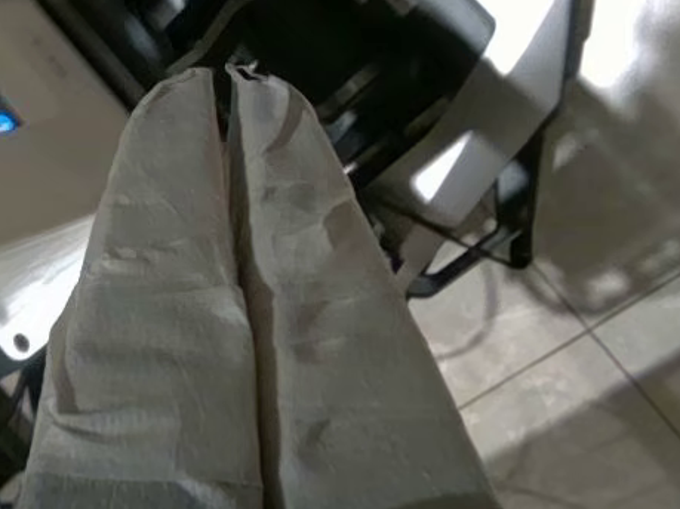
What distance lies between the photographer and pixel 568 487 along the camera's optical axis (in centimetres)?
135.1

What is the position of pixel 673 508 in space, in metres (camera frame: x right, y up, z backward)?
(0.396, -0.307, -1.322)

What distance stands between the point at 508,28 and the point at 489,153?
0.388ft

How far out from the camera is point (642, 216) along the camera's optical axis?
1.21 m

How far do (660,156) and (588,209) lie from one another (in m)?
0.10

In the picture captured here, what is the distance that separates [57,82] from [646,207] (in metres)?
0.92

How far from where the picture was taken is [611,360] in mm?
1276

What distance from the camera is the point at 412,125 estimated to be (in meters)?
0.96

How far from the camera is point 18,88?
14.71 inches

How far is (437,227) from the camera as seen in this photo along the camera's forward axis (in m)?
0.96

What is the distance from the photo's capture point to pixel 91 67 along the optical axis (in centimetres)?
44.0

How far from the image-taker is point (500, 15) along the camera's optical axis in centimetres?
92.2

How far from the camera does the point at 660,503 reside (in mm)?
1325

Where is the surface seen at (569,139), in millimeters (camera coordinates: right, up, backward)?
(260, 137, -1185)

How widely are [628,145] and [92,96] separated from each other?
34.53 inches

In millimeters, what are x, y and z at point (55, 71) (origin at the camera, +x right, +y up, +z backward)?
(-125, 81, -406)
